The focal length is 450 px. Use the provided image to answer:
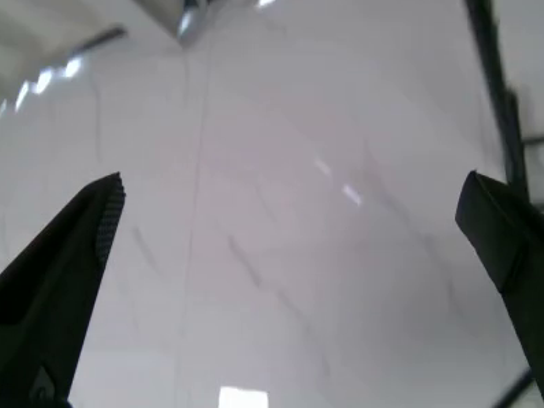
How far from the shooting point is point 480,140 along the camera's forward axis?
1.02m

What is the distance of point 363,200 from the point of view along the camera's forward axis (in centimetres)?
111.0

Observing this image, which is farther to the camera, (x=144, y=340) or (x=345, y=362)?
(x=144, y=340)

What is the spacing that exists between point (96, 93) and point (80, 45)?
0.847ft

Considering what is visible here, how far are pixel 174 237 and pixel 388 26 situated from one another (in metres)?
0.86

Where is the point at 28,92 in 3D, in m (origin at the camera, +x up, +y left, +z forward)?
(0.522, 1.138, 2.027)

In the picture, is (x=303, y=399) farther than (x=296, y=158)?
No

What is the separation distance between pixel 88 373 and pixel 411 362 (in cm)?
97.5

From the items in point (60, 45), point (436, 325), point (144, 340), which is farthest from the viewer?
point (60, 45)

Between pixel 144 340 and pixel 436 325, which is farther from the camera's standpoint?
pixel 144 340

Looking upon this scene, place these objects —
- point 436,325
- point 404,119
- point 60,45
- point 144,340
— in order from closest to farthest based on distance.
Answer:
1. point 436,325
2. point 404,119
3. point 144,340
4. point 60,45

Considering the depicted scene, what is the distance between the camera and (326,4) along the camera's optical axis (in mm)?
1326

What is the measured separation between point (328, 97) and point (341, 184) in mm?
261

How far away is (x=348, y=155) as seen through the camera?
1165 mm

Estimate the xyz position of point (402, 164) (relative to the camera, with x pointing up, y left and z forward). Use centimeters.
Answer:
(9.4, -31.5, 109.0)

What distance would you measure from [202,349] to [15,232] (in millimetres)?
1072

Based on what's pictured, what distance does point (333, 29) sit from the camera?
129.1 centimetres

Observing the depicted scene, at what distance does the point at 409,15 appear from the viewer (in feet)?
3.92

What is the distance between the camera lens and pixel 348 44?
1.25 metres

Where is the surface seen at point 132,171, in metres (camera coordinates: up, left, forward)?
(0.111, 0.485, 1.535)

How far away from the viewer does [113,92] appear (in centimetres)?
171.7

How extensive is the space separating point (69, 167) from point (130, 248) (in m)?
0.53

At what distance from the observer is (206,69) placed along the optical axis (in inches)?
58.95
